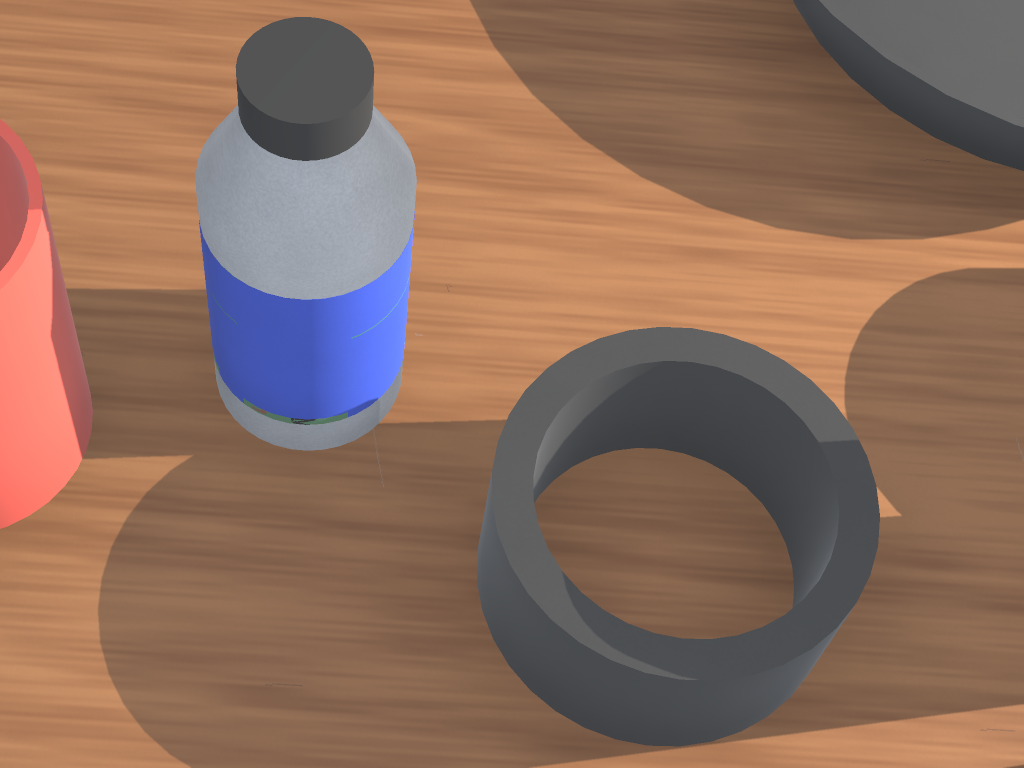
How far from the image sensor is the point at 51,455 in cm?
45.1

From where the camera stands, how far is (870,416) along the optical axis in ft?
1.650

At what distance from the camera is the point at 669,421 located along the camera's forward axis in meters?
0.477

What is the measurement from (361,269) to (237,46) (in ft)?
0.548

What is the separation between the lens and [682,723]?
433mm

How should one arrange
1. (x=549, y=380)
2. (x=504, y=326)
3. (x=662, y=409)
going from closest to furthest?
(x=549, y=380), (x=662, y=409), (x=504, y=326)

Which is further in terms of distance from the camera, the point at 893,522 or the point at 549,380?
the point at 893,522

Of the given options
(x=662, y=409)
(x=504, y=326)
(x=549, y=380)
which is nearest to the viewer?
(x=549, y=380)

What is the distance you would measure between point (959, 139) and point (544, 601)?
226 millimetres

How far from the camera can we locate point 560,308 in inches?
20.13

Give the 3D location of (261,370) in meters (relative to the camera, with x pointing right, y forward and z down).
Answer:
(-0.064, 0.447, -0.003)

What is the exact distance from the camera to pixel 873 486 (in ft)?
1.432

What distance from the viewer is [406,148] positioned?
0.420 m

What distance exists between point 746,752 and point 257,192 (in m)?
0.189

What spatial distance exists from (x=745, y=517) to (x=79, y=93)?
0.238 m

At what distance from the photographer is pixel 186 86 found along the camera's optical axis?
53.9 cm

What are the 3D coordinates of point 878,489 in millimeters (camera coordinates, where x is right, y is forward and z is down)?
(103, 491, 30)

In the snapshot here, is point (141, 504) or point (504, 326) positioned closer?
point (141, 504)

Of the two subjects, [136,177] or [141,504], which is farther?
[136,177]

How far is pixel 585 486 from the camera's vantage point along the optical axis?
0.483 metres

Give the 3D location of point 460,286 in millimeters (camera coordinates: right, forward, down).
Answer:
(-15, 512, -28)

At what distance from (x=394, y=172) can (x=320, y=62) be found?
0.115 feet

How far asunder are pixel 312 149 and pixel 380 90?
0.168 m
